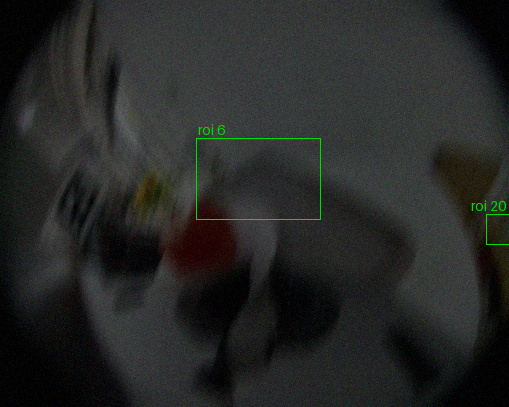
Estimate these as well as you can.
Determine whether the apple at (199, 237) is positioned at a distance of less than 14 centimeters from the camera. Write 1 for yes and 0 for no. 1
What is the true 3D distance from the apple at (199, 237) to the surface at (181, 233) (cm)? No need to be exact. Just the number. 2
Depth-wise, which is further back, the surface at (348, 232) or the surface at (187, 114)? surface at (187, 114)
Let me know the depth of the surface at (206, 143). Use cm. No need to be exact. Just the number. 31
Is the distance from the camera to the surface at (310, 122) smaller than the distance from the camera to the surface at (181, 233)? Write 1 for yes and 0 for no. 0
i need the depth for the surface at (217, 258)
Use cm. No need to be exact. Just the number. 11
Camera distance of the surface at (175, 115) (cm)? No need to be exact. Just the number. 50
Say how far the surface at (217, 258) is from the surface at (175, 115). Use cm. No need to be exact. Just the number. 79
